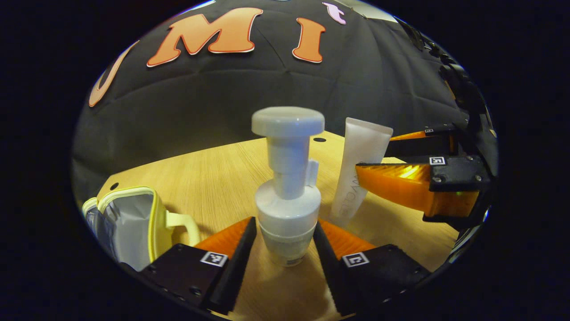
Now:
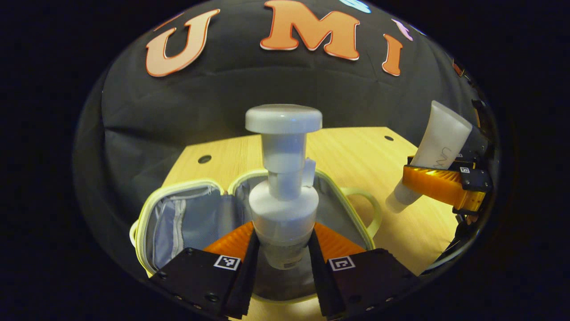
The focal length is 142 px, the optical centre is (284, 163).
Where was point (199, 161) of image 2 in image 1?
[115, 188]
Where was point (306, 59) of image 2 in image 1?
[188, 65]
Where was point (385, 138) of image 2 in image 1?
[315, 140]
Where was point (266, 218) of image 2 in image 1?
moved
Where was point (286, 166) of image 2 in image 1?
moved
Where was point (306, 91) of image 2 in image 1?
[191, 100]
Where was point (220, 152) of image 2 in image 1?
[128, 178]
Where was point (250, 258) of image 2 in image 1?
on the gripper
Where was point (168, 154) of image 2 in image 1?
[103, 181]
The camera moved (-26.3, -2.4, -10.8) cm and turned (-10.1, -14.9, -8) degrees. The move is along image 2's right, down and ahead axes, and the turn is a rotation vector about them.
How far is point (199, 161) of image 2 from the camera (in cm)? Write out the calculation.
Match in image 1: (115, 188)
Lens distortion: too large to triangulate
Depth ≈ 50.5 cm
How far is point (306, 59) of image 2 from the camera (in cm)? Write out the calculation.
Match in image 1: (188, 65)
Lens distortion: too large to triangulate
Depth ≈ 37.5 cm
